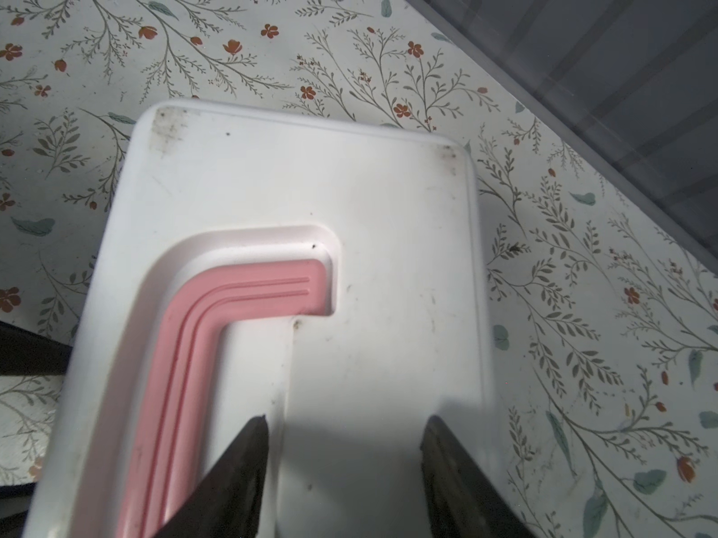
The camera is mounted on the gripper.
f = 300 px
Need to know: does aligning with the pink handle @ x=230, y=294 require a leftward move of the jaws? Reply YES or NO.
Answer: YES.
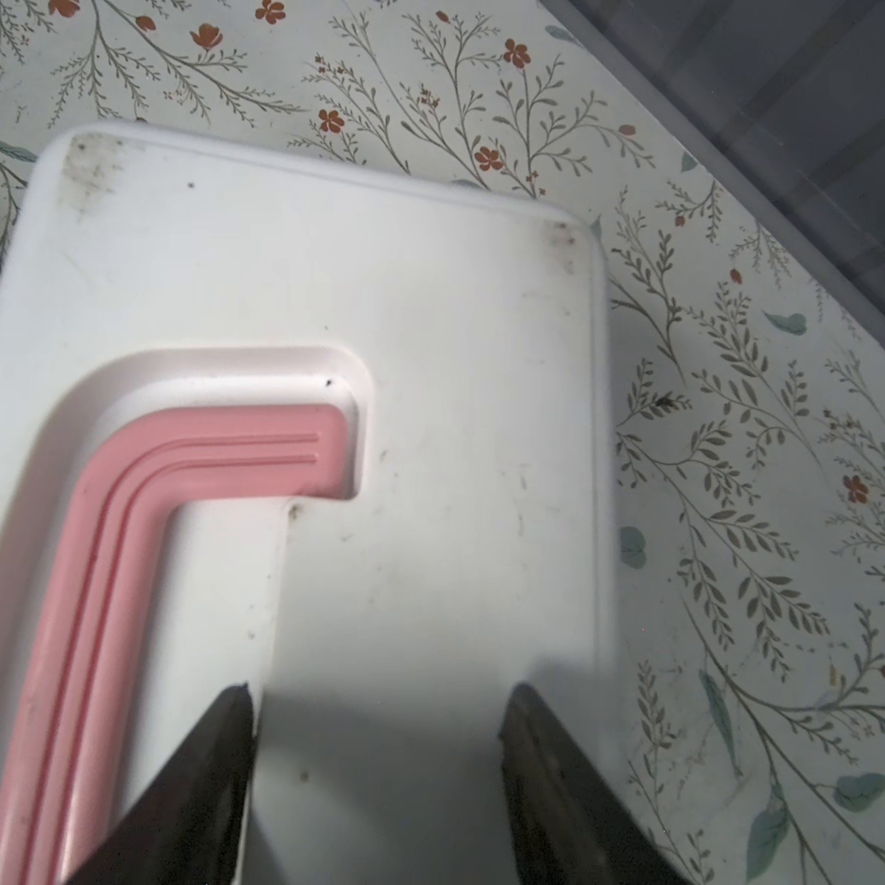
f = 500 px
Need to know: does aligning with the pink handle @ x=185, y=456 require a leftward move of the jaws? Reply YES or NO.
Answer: YES.
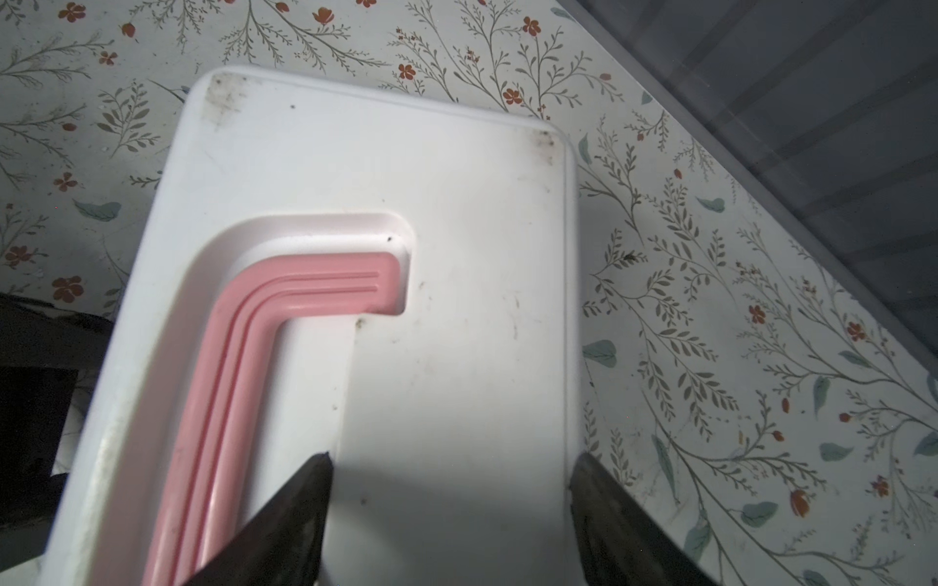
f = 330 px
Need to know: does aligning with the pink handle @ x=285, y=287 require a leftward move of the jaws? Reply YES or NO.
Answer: YES.
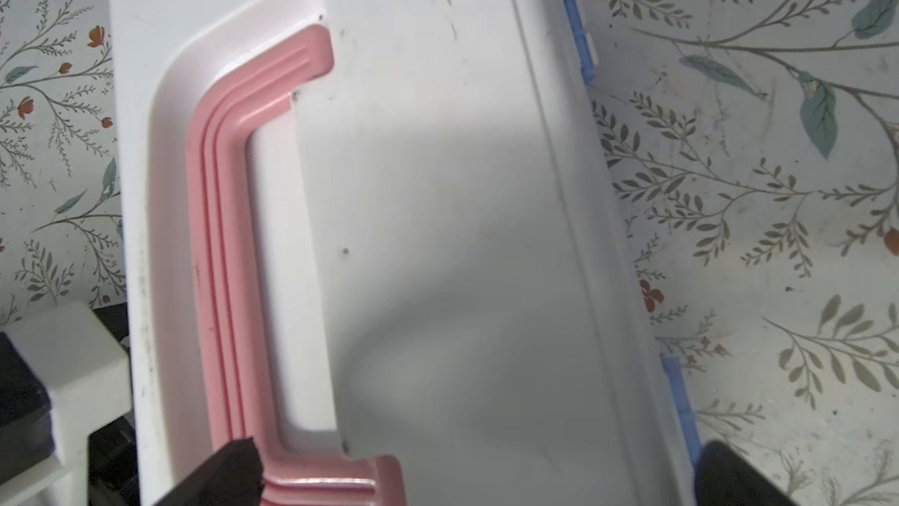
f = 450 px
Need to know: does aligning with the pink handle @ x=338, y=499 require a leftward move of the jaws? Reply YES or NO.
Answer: YES.
